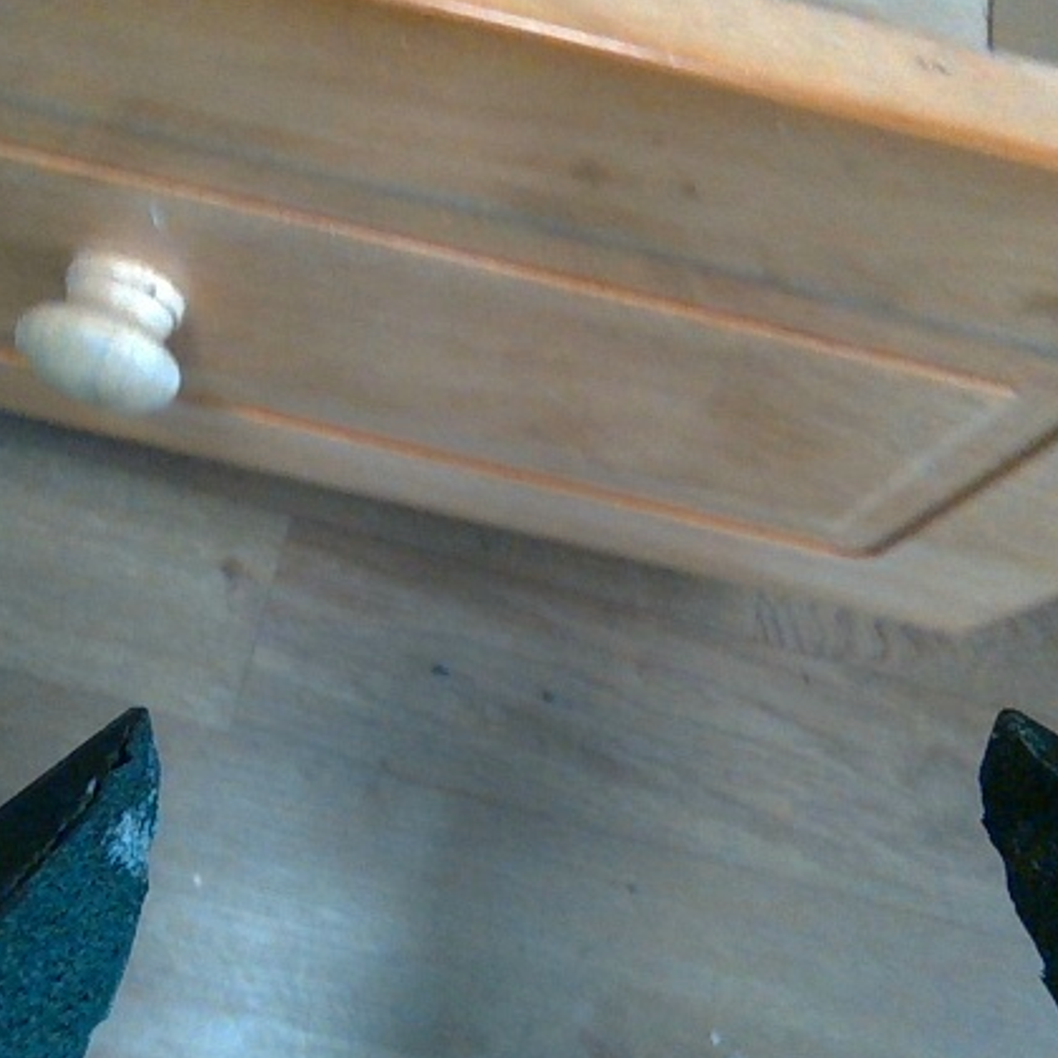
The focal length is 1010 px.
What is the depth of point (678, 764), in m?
0.477
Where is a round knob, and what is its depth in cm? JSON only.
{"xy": [94, 346], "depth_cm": 15.6}
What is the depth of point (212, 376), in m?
0.189
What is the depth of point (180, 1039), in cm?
41.6
